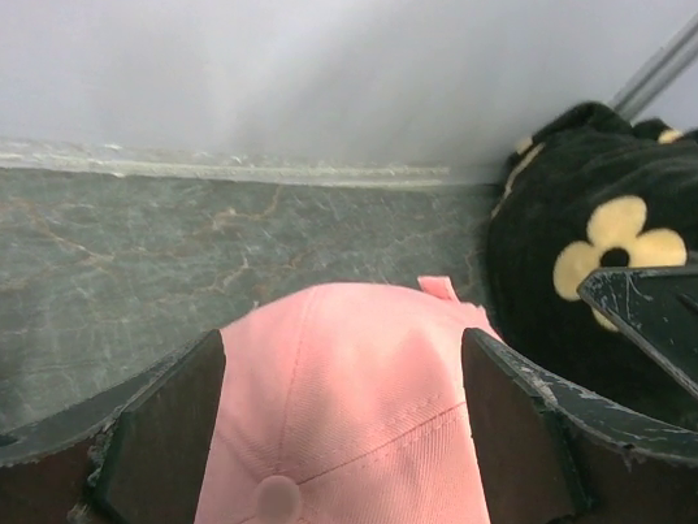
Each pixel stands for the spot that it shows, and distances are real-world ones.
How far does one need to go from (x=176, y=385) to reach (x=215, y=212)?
40.9cm

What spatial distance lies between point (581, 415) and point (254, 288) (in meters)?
0.402

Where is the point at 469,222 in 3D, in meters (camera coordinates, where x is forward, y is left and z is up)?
(0.658, -0.156, 0.050)

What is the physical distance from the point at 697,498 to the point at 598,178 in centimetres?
48.0

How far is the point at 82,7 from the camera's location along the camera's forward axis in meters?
0.359

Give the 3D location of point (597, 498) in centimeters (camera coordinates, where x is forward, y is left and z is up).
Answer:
(6.7, -3.4, -3.2)

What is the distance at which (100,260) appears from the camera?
0.418 metres

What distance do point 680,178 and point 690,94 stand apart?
0.919ft

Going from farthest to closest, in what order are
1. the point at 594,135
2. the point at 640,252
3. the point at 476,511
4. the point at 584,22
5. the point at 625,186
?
the point at 594,135 > the point at 584,22 > the point at 625,186 > the point at 640,252 > the point at 476,511

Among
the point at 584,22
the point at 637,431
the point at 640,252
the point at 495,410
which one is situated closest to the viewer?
the point at 637,431

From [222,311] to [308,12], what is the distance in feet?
0.847

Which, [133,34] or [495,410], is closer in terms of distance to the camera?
[495,410]

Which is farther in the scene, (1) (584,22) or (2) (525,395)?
(1) (584,22)

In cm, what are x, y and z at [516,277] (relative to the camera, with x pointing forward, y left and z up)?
(51.7, -17.1, -1.6)

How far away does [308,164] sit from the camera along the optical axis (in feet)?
1.851

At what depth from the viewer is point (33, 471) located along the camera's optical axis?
0.058 metres

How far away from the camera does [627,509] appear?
2.36 inches

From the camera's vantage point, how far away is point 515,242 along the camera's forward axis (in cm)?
52.4

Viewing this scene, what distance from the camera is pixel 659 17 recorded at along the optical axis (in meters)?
0.574

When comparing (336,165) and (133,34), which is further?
(336,165)

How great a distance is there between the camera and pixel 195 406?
118 millimetres

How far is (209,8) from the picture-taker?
1.272 feet

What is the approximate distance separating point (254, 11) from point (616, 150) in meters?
0.375
